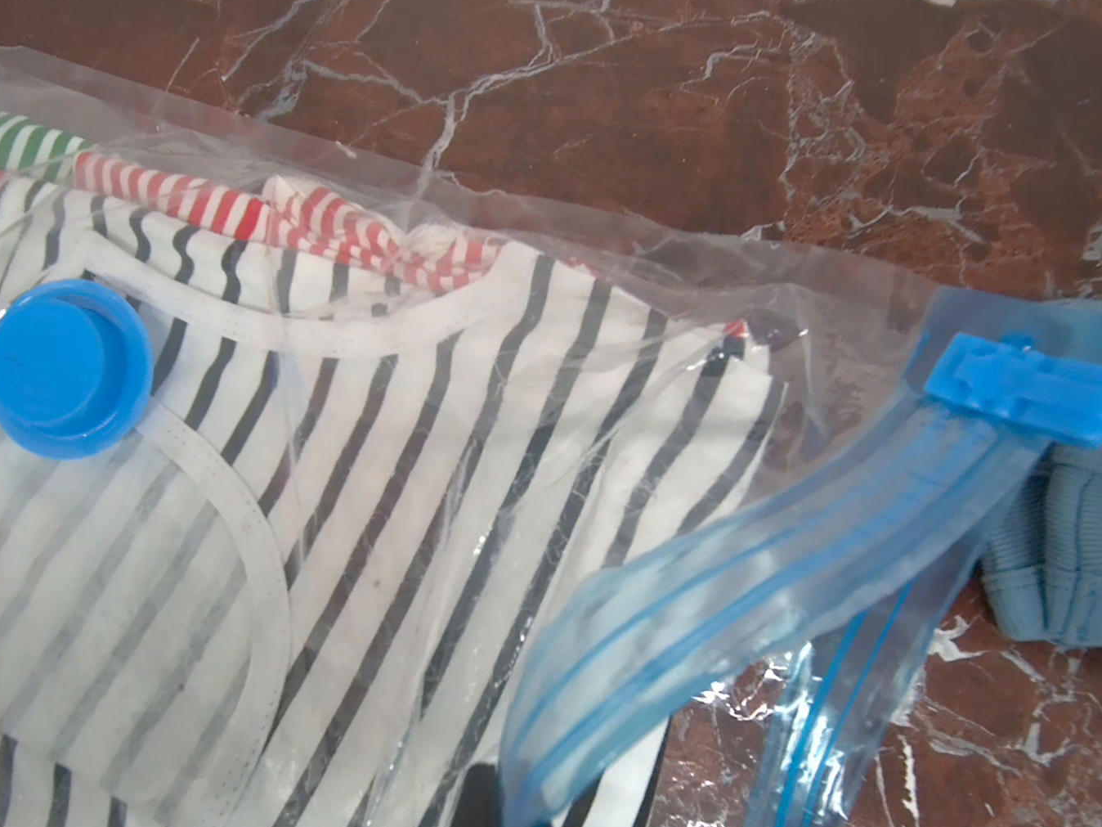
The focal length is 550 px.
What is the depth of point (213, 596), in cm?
16.8
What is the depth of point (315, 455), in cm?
17.6
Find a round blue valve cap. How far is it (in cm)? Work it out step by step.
Location: (68, 368)
Edges: (53, 282), (84, 457)
Apparent size = sqrt((84 - 53)^2 + (457 - 282)^2) = 178 px
True size ≈ 5.2 cm
Distance = focal length * true size / apparent size = 550 * 5.2 / 178 = 16.1 cm
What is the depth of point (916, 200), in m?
0.23
